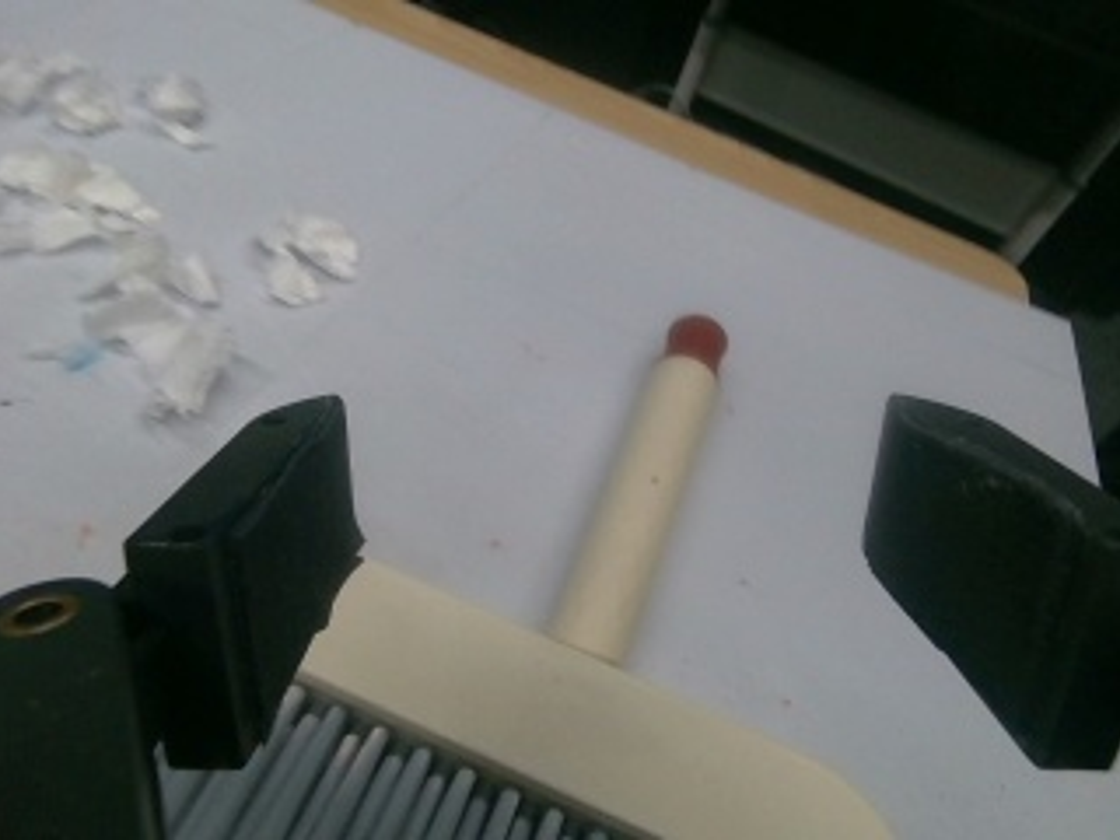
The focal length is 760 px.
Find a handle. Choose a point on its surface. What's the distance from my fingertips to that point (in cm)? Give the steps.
Where the fingertips would meet: pixel (611, 464), depth: about 11.2 cm
Handle: pixel (596, 621), depth: about 19.0 cm
Forward = object depth - fingertip depth = 19.0 - 11.2 = 7.8 cm
Right of the fingertips: about 0.2 cm
Down from the fingertips: about 4.4 cm
Total distance = sqrt(forward^2 + right^2 + down^2) = sqrt(7.8^2 + 0.2^2 + 4.4^2) = 9.0 cm
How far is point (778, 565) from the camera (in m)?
0.231
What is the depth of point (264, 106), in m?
0.331
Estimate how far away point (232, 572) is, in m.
0.068
